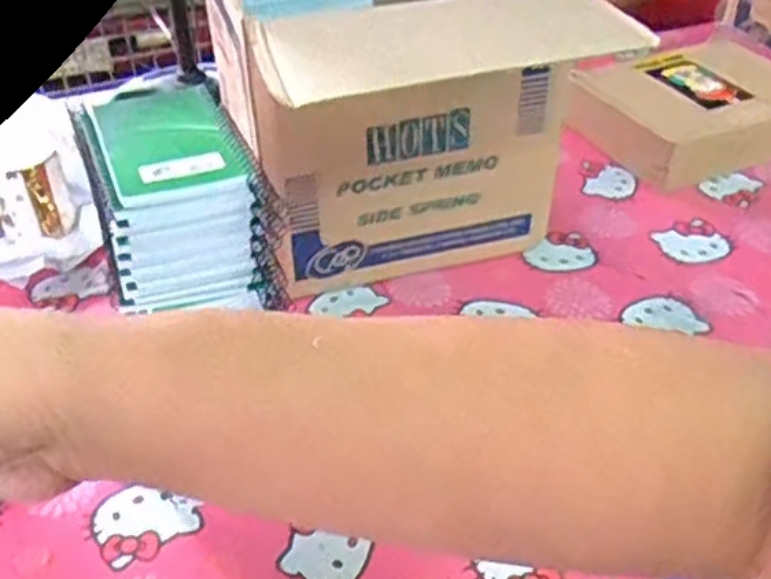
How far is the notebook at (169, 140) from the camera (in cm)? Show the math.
Edge pixels: (104, 164), (229, 123)
Real span ≈ 8.5 cm
Apparent span = sqrt((229 - 104)^2 + (164 - 123)^2) = 132 px
Focal length ≈ 810 px
Distance from the camera = focal length * real span / apparent span = 810 * 8.5 / 132 = 52.2 cm
